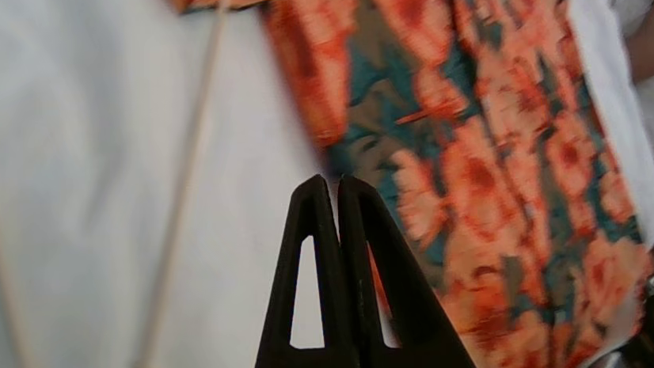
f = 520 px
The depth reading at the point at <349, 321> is 8.7 cm.
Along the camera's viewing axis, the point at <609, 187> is 65.7 cm out.
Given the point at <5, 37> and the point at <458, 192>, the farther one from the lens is the point at <458, 192>.
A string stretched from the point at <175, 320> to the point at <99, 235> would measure 4.9 cm.
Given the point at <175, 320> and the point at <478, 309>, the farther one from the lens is the point at <478, 309>.
